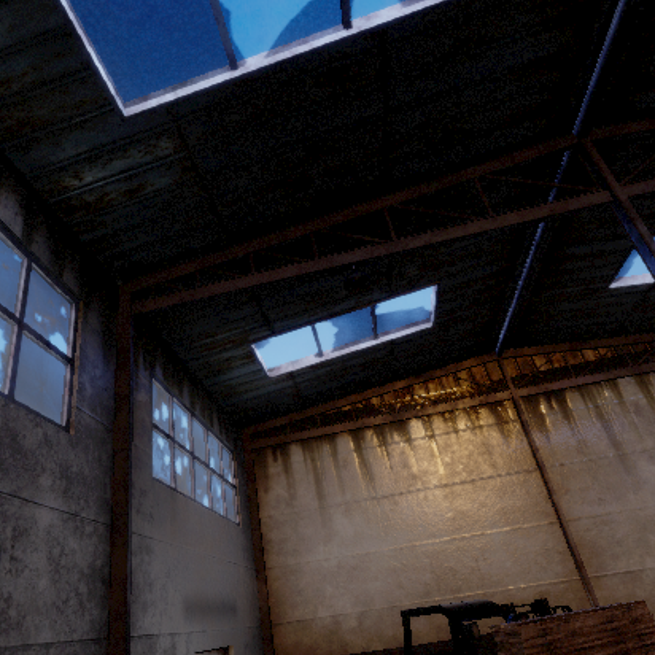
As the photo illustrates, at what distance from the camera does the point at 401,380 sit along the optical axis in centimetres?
1570

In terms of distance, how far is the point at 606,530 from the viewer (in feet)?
43.7

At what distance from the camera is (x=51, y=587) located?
16.6 feet

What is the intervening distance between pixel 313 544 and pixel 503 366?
24.5 feet

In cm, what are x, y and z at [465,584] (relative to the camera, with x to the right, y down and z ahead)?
(338, 648, 1300)

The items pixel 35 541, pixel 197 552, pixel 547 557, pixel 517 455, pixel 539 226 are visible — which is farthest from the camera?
pixel 517 455

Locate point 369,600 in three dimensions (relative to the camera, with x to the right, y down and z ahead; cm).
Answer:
(102, 703, 1301)

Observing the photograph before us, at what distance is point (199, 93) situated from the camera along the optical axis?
6.19 meters

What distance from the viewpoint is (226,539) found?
1149 centimetres

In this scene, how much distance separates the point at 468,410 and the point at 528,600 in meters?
4.93

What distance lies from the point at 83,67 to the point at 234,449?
1065 centimetres

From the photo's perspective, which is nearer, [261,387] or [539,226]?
[539,226]

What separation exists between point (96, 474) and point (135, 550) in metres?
1.47

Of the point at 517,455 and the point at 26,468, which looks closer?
the point at 26,468

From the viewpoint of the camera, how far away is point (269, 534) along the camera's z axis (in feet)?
46.0

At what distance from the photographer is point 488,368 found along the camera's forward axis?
51.7 feet

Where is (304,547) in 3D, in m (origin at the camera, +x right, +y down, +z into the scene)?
(-0.69, 6.07, 13.78)

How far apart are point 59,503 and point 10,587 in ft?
3.75

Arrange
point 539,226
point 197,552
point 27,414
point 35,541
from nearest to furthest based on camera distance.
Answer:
point 35,541 → point 27,414 → point 197,552 → point 539,226

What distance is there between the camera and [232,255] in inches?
338

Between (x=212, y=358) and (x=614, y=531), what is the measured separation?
1080cm

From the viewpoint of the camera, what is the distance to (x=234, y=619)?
1080 cm

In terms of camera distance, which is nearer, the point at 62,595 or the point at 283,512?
the point at 62,595
